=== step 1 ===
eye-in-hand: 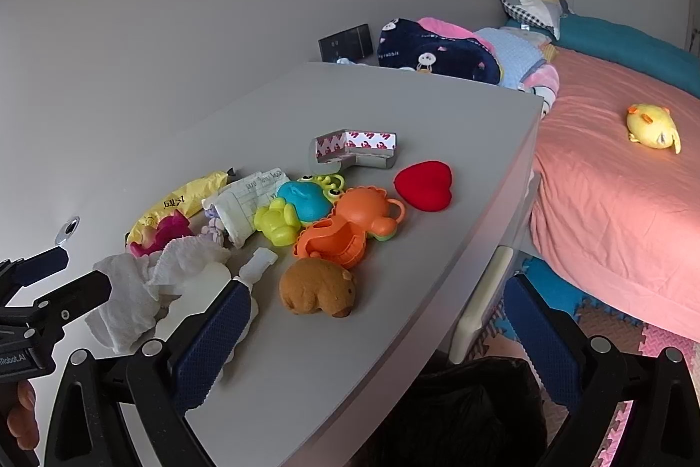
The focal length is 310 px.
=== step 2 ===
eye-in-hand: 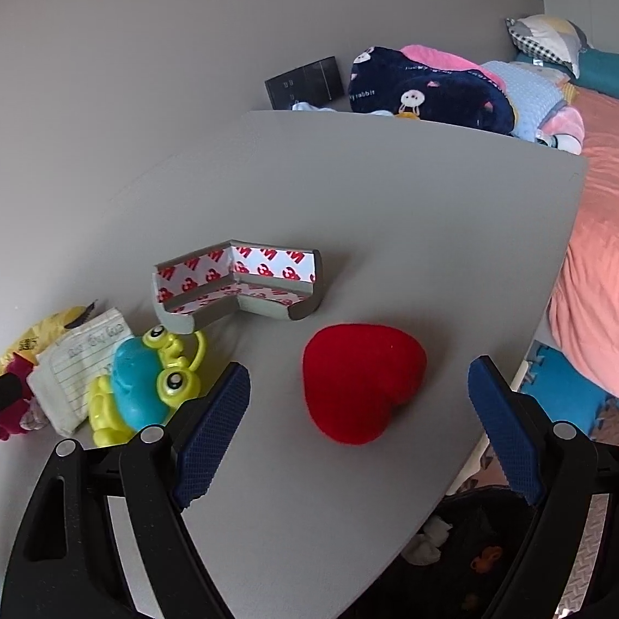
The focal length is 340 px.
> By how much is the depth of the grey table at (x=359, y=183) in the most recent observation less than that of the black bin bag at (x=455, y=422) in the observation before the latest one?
15.0 inches
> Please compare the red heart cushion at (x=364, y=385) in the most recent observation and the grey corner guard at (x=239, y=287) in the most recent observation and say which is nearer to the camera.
the red heart cushion
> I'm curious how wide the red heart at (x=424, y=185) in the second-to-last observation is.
1.8 inches
